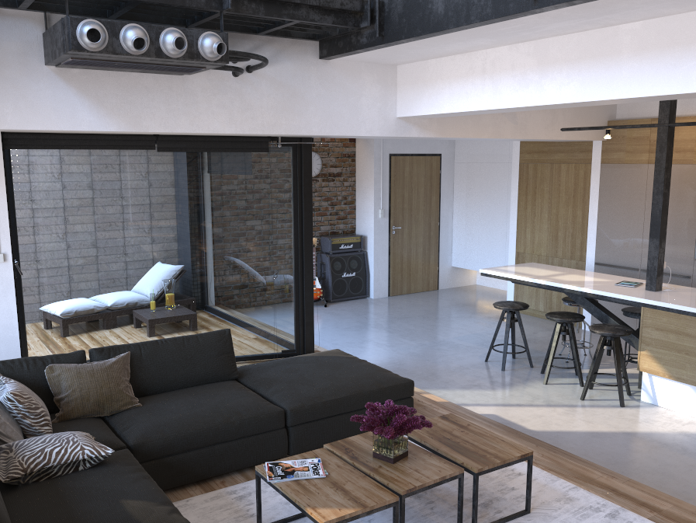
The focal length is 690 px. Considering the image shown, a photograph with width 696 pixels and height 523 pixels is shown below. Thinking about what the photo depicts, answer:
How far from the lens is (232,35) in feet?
17.3

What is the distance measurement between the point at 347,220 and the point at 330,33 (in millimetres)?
5071

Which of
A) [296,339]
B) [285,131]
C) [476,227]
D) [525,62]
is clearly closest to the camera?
[525,62]

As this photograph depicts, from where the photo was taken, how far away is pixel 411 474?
330 centimetres

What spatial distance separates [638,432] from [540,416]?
29.0 inches

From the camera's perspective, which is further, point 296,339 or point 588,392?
point 296,339

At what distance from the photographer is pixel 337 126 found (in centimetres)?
589

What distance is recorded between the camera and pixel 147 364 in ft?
14.5

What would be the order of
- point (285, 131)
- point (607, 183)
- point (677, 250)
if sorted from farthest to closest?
point (607, 183) → point (677, 250) → point (285, 131)

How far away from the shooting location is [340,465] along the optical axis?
339cm

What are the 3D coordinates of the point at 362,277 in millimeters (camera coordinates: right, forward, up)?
(219, 10222, -232)

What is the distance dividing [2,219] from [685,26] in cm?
459

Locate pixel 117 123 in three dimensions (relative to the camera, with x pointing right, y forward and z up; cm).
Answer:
(-162, 488, 97)

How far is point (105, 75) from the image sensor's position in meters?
4.80

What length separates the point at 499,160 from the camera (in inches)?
395

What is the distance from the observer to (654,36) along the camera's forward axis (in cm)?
412

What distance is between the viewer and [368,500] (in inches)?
120

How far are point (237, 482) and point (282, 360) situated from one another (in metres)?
1.27

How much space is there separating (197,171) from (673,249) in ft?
16.4

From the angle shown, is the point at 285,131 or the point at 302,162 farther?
the point at 302,162

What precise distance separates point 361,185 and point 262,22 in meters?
5.34

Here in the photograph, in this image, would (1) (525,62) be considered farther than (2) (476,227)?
No

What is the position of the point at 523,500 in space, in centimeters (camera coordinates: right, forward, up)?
(96, 374, -131)
